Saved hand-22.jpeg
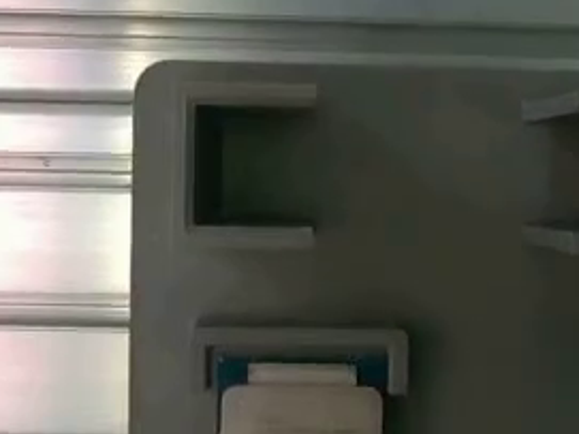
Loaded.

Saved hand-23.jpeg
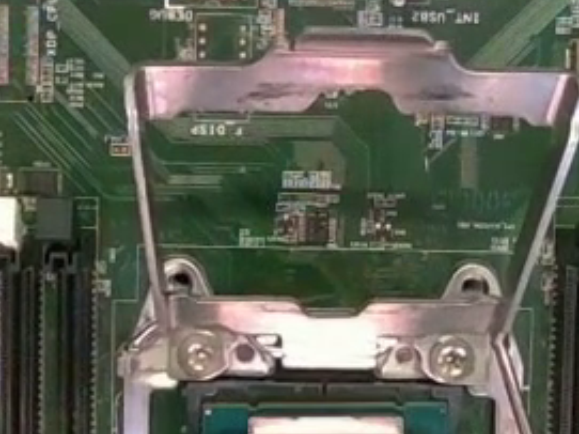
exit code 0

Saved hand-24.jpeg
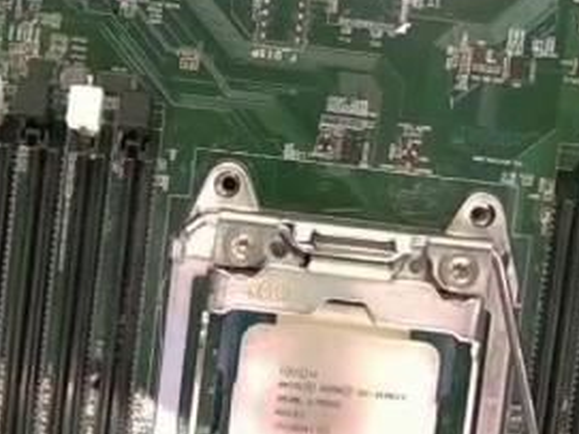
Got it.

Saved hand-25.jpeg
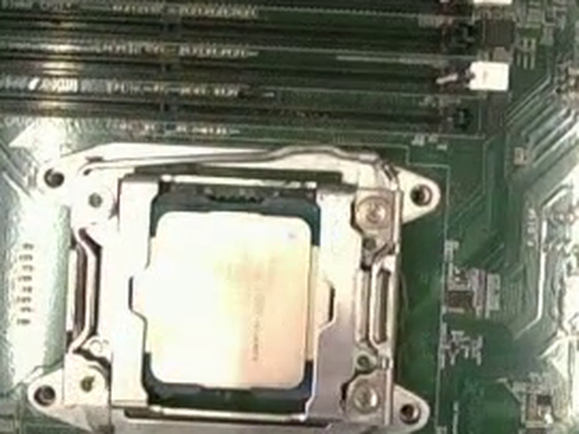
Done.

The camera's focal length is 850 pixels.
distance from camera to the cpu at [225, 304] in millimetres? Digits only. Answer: 213
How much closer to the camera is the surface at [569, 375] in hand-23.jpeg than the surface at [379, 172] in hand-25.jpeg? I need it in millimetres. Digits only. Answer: 54
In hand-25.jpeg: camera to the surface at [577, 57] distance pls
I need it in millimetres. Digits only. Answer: 219
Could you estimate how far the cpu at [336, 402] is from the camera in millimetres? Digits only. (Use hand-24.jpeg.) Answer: 183
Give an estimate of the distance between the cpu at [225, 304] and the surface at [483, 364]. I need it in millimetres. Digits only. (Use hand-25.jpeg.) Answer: 69
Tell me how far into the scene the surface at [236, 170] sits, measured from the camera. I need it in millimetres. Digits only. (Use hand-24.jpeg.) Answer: 185
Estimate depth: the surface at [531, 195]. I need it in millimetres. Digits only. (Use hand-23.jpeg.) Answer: 163
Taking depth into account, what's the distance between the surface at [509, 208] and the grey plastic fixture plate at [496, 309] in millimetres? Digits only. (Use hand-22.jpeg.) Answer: 28
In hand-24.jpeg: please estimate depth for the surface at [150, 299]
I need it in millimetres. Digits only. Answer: 186
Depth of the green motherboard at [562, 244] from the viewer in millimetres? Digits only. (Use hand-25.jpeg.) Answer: 221
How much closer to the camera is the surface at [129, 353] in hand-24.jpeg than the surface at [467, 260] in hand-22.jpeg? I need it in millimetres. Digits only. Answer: 50
